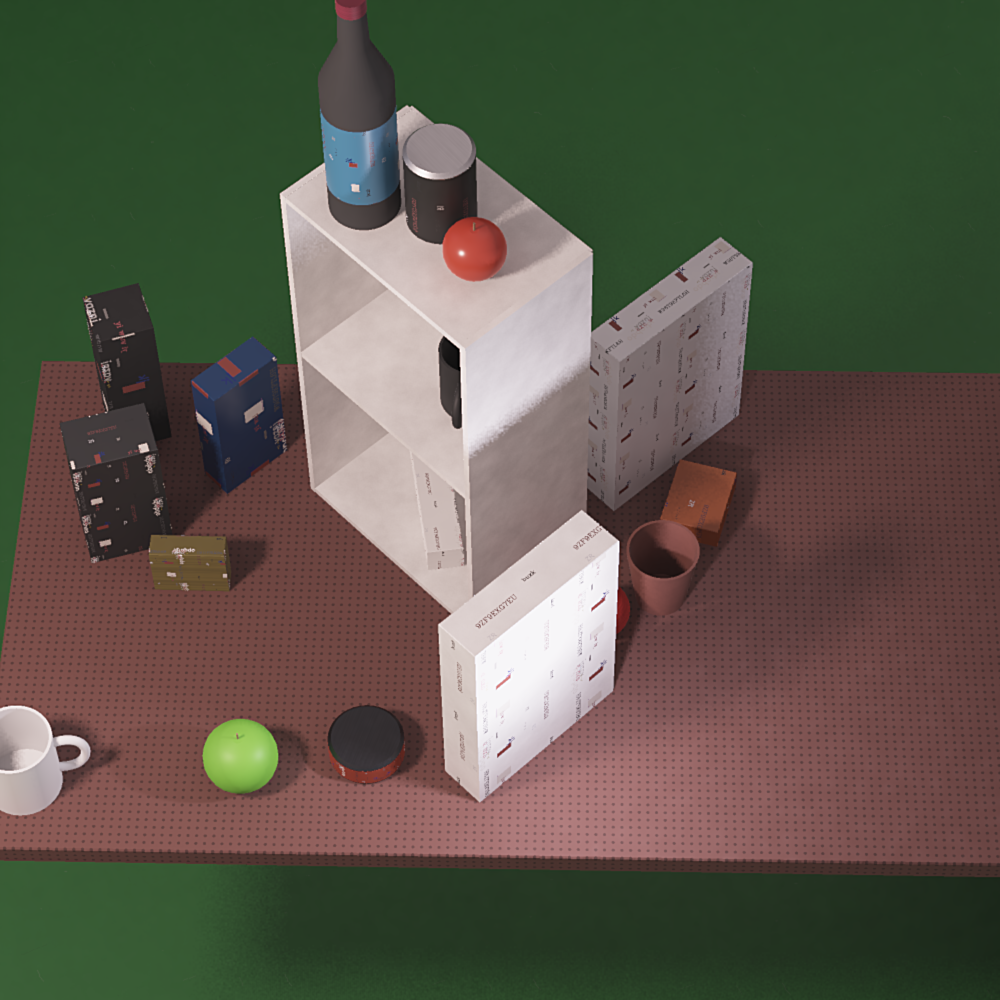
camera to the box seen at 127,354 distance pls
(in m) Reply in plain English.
Around 3.49 meters.

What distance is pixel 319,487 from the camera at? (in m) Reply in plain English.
About 3.59 meters from the camera.

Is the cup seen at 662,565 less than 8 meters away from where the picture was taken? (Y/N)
Y

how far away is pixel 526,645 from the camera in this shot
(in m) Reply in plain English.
Estimated at 3.18 meters.

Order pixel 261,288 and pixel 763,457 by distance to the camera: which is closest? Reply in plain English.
That's pixel 763,457.

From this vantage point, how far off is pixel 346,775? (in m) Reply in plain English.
Roughly 3.36 meters.

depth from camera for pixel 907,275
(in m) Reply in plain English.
Depth: 4.75 meters.

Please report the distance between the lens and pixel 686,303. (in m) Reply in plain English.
That's 3.38 meters.

